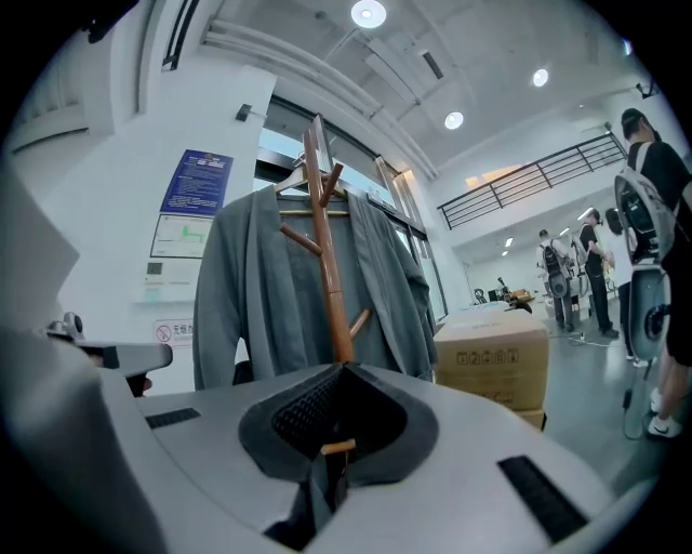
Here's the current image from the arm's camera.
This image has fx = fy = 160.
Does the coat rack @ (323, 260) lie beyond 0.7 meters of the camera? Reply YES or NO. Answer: NO
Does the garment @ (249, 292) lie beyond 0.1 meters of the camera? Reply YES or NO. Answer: YES
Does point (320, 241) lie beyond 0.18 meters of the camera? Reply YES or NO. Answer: YES
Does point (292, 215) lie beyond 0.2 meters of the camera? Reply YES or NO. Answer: YES
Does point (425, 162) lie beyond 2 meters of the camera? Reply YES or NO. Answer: YES
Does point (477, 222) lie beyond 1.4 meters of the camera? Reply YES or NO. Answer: YES
